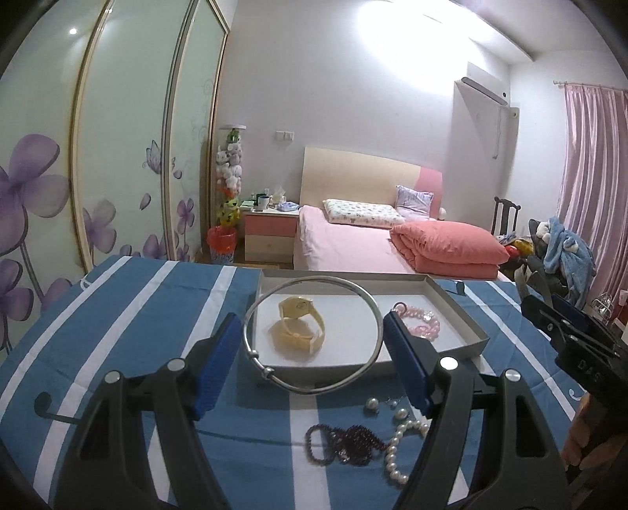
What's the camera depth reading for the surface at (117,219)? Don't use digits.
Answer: Eight hundred forty-five millimetres.
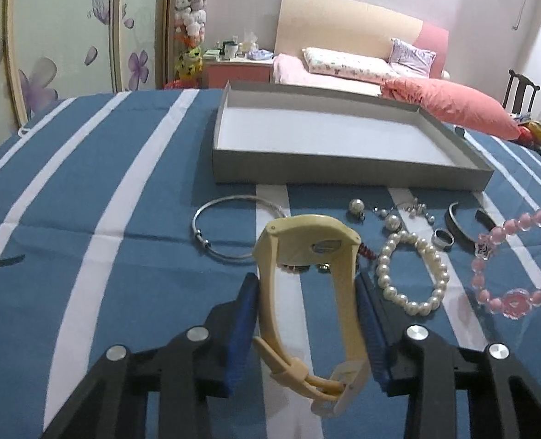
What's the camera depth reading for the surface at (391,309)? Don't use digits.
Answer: Eighty-six millimetres.
